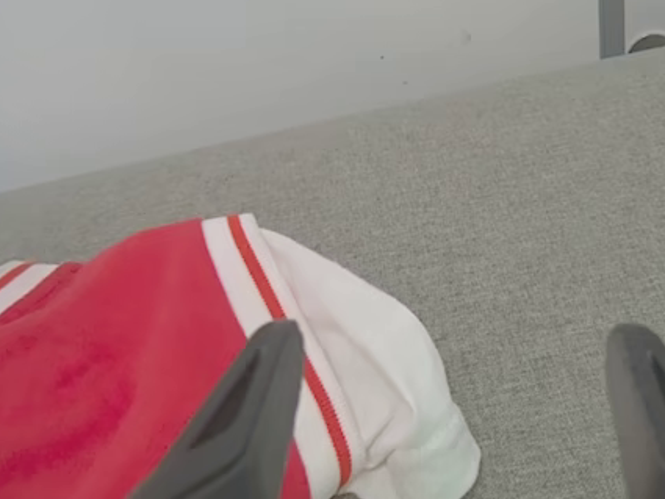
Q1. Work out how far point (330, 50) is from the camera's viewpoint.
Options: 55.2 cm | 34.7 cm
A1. 55.2 cm

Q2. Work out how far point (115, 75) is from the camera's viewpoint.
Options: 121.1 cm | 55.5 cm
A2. 55.5 cm

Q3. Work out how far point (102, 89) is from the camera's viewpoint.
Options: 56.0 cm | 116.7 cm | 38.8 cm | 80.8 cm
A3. 56.0 cm

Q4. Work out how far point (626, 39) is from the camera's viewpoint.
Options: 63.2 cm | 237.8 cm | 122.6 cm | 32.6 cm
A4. 63.2 cm

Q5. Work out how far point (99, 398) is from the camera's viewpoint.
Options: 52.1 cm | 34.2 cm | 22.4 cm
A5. 22.4 cm

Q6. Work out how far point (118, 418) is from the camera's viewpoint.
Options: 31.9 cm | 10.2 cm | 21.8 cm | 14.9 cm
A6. 21.8 cm

